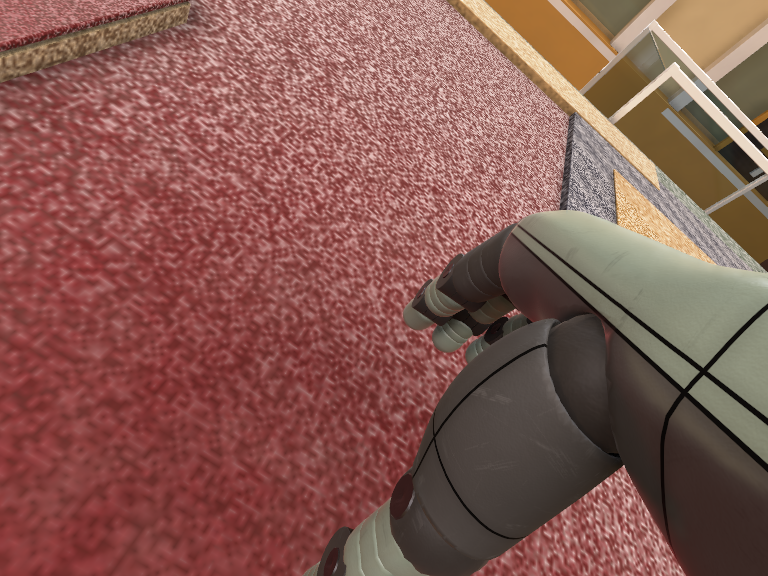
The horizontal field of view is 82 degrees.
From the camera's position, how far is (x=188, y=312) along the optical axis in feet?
0.856

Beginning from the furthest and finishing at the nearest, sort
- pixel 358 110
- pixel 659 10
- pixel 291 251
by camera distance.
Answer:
pixel 659 10 > pixel 358 110 > pixel 291 251

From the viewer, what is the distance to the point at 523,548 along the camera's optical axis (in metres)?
0.306

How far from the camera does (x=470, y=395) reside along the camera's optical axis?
3.79 inches

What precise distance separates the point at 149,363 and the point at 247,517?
0.314 ft

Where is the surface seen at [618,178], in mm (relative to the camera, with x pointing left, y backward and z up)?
(-423, -790, 197)

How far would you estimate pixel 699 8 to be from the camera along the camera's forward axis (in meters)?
2.098

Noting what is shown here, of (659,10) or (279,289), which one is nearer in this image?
(279,289)

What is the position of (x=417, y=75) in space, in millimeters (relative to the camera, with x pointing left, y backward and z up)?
(-46, -598, 290)

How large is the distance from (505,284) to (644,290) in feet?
0.176

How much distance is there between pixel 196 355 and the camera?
25.1 centimetres

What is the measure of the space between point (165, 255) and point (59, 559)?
160mm

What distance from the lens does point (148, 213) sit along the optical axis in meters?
0.279

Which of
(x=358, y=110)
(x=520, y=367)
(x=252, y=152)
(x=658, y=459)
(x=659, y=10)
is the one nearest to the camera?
(x=658, y=459)

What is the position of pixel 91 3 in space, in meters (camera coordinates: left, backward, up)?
(0.205, -0.307, 0.199)

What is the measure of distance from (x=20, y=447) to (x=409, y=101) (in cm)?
50.5

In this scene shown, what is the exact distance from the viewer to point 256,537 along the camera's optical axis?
0.222m

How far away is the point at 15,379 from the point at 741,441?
0.261 metres

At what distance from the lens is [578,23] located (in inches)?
85.14

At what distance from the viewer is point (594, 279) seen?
0.094 metres

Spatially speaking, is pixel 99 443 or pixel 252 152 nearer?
pixel 99 443

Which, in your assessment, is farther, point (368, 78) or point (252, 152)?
point (368, 78)
